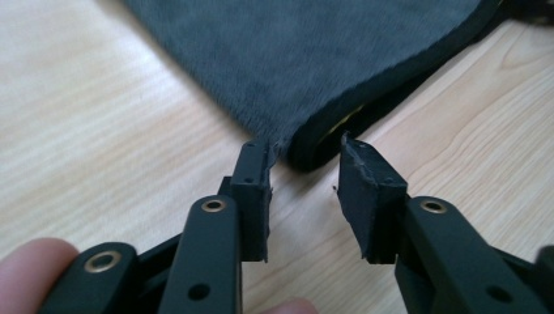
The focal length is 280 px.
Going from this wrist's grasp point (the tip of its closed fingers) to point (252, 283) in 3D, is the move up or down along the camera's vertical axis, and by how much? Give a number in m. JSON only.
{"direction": "down", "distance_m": 0.044}

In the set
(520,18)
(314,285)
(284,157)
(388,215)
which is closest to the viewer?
(388,215)

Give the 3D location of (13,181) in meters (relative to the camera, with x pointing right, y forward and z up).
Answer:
(-0.113, 0.121, -0.010)

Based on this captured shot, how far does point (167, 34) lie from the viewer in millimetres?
160

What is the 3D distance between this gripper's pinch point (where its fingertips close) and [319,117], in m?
0.02

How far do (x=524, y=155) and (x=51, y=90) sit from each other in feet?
0.77

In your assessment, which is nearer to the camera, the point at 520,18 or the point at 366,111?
the point at 366,111

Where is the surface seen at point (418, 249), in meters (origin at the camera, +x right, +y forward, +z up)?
(0.030, 0.060, -0.020)

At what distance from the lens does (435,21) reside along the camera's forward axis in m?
0.17

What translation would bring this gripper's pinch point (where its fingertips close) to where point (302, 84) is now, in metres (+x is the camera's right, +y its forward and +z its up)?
(0.003, 0.031, 0.038)

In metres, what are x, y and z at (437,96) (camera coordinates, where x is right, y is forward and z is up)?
(0.083, 0.146, 0.032)

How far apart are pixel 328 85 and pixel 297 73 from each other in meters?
0.02

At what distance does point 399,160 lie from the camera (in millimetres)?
128

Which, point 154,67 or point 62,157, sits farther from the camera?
point 154,67

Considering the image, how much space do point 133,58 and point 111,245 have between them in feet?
0.42

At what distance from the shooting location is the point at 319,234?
4.43 inches

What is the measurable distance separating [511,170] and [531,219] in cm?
2.2

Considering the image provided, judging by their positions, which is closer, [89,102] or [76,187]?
[76,187]

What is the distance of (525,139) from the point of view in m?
0.13

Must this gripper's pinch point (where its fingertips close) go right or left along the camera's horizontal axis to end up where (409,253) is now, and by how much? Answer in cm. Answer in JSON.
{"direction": "right", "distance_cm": 2.2}

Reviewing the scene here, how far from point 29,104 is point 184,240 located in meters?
0.14

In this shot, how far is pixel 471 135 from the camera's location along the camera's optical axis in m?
0.14

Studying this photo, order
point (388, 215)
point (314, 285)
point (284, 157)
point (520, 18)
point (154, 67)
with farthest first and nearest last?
point (520, 18) > point (154, 67) > point (284, 157) > point (314, 285) > point (388, 215)

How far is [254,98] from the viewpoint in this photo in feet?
0.45

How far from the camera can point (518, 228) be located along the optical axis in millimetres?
114

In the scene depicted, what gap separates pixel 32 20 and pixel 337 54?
183 millimetres

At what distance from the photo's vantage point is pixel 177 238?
73mm
